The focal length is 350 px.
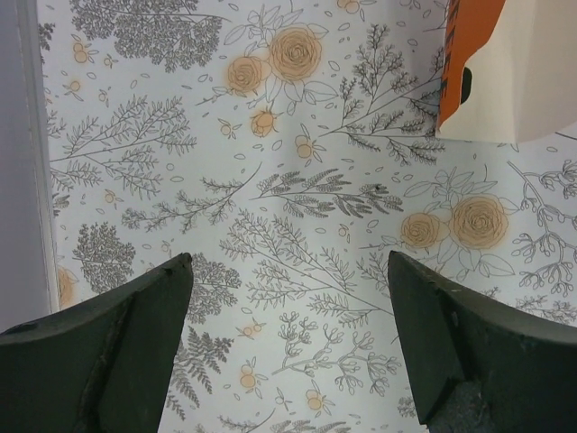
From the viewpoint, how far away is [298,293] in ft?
0.91

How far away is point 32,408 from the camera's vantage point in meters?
0.06

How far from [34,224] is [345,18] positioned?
317 millimetres

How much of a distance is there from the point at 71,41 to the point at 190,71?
108mm

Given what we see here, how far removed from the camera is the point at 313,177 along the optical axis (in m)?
0.27

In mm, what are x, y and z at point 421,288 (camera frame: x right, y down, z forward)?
(40, 22, 111)

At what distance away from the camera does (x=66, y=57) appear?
29.0 centimetres

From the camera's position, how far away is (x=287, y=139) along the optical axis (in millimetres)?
268

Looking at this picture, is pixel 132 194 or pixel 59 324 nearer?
pixel 59 324

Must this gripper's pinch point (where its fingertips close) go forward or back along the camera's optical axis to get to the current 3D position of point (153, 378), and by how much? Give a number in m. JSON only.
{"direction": "back", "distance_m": 0.041}

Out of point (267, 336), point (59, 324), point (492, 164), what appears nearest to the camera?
point (59, 324)

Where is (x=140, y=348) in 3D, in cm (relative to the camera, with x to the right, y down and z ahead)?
(-4.3, 3.7, 9.8)

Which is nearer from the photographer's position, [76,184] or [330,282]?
[330,282]

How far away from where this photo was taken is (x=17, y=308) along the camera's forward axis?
12.94 inches

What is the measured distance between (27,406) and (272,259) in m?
0.22

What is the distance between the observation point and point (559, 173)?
0.788ft

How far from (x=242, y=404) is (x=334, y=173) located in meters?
0.21

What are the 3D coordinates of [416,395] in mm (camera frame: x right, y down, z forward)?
(41, 59, 116)

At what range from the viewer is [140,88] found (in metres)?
0.28

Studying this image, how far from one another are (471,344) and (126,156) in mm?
287

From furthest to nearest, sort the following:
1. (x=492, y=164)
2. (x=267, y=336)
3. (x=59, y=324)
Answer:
(x=267, y=336)
(x=492, y=164)
(x=59, y=324)

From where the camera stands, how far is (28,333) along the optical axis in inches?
2.72

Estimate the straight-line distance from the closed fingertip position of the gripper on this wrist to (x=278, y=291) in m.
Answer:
0.14

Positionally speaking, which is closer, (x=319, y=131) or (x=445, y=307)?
(x=445, y=307)

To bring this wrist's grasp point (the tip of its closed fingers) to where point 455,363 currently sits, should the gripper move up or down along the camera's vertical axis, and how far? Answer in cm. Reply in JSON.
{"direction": "down", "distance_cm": 1.7}

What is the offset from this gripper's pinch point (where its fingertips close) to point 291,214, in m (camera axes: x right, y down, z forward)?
(0.000, -0.022, 0.124)

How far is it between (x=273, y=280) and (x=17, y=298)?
0.25 m
